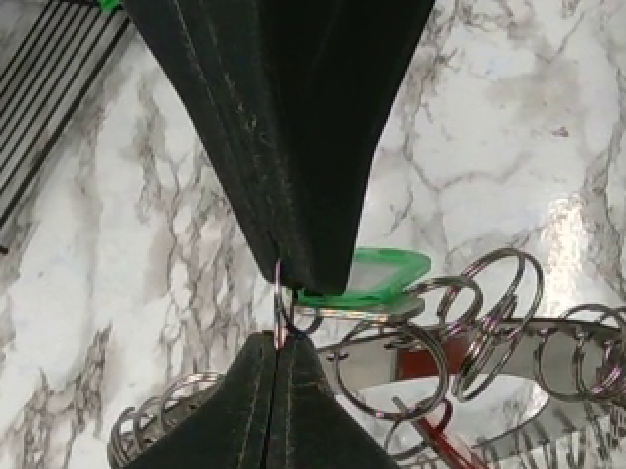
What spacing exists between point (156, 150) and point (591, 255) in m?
0.31

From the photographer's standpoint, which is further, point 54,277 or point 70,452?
point 54,277

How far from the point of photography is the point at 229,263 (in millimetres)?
486

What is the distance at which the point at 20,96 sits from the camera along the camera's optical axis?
0.64m

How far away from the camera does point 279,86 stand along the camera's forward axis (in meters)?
0.12

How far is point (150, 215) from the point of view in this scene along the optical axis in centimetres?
53.1

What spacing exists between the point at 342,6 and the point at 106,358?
402mm

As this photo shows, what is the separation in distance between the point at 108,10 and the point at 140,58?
0.136ft

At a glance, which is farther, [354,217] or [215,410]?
[354,217]

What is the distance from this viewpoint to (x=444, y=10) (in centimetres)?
50.4

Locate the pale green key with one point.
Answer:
(364,283)

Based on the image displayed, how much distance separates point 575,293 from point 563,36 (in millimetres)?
162

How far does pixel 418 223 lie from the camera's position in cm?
44.4

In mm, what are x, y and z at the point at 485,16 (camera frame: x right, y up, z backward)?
(108, 136, -488)

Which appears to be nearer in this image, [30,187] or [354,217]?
[354,217]

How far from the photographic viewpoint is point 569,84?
1.453 ft

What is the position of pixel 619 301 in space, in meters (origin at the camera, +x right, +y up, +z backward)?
(0.150, -0.033, -0.380)

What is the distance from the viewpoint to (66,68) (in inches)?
24.78

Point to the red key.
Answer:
(464, 458)
